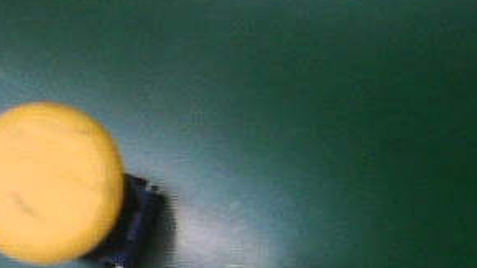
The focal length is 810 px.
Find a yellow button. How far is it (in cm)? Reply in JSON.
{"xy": [46, 175], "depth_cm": 18.7}
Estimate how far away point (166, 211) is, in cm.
25.9
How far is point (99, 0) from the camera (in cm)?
26.6
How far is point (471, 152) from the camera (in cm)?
25.4
